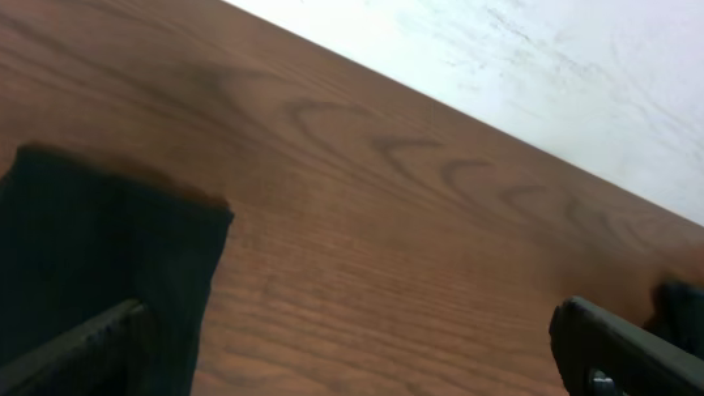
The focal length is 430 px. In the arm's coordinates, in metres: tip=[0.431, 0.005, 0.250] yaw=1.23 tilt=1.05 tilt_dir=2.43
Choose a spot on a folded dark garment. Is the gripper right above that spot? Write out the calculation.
Folded dark garment: pixel (65, 263)
Spot straight below the gripper: (152, 366)
Error right in the image ≈ -0.067 m
Error up in the image ≈ 0.056 m
Image right, in the arm's axes = (cos(yaw), sin(yaw)) = (cos(1.23), sin(1.23)) = (0.334, 0.942)
Image up, in the arm's axes = (-sin(yaw), cos(yaw)) = (-0.942, 0.334)
Move = error right * image right + error up * image up = -0.067 * (0.334, 0.942) + 0.056 * (-0.942, 0.334) = (-0.075, -0.044) m
Target = tip + move = (0.431, 0.005) + (-0.075, -0.044) = (0.356, -0.039) m
Distance to move = sqrt((-0.075)^2 + (-0.044)^2) = 0.087 m
Lined up (within 0.02 m)? 0.087 >= 0.02, so no
